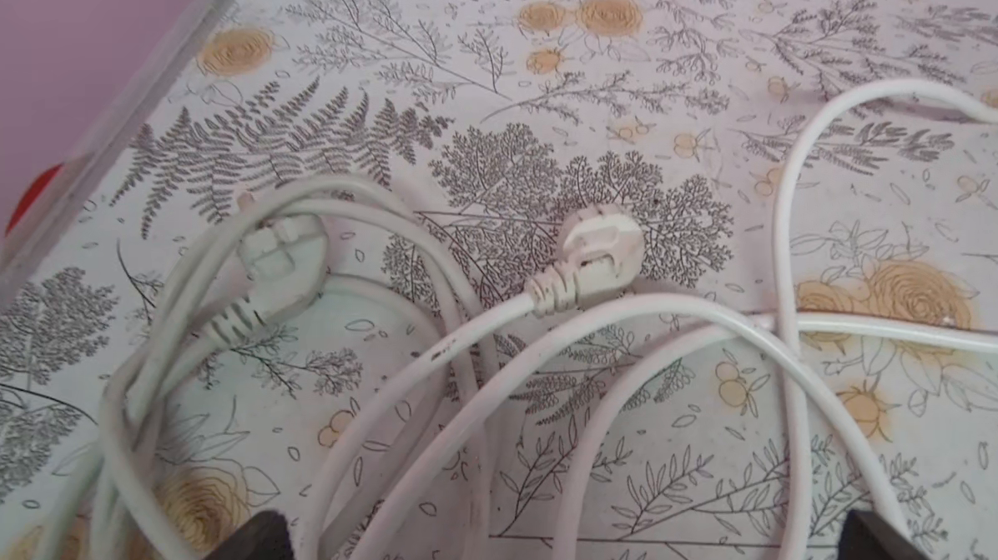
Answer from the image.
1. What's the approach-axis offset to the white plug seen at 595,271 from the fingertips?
0.104 m.
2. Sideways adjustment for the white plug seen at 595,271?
Right: 0.008 m.
